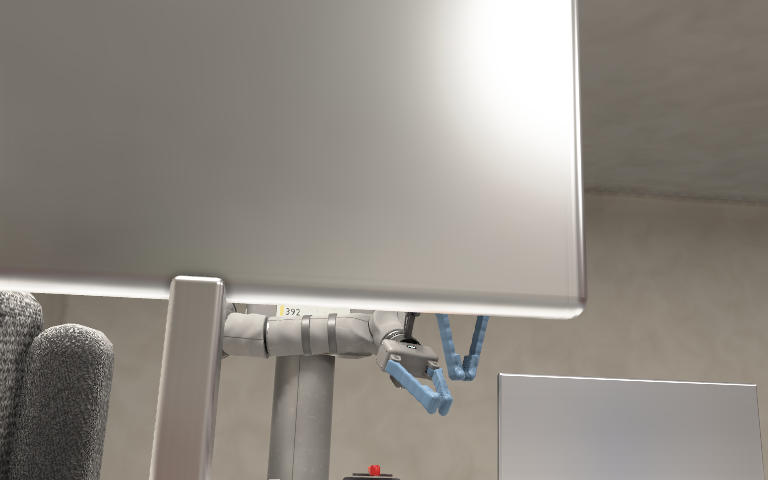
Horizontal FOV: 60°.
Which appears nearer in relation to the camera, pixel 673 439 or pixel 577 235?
pixel 577 235

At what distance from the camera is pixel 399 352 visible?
1131 mm

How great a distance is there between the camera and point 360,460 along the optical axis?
6.34 metres

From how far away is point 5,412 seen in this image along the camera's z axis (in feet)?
4.90

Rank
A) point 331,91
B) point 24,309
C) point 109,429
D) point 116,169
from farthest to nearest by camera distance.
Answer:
point 109,429
point 24,309
point 331,91
point 116,169

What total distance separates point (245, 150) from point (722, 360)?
7.42 m

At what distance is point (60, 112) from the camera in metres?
0.65

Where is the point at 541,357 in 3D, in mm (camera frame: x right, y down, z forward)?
(1598, 1192, 6756)

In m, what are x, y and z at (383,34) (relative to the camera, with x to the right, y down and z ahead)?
(-0.001, -0.219, 0.708)

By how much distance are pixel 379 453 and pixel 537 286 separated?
604.7 cm

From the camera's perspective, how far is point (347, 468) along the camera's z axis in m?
6.31

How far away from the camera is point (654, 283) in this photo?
707.2 cm

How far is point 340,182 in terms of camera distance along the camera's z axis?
0.67 metres

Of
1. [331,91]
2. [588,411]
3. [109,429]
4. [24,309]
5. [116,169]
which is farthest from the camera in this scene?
[109,429]

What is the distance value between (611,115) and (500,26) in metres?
4.99

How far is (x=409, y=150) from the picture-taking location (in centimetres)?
68.2

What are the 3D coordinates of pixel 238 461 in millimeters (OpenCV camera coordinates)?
(-1357, 2067, 6211)

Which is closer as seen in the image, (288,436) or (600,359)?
(288,436)

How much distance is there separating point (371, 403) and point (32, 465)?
514.8 centimetres

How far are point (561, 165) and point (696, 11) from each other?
12.542 feet

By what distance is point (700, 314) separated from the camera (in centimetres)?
705.2

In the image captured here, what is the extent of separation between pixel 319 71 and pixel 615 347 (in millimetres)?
6769

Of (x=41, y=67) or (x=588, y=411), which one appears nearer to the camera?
(x=41, y=67)
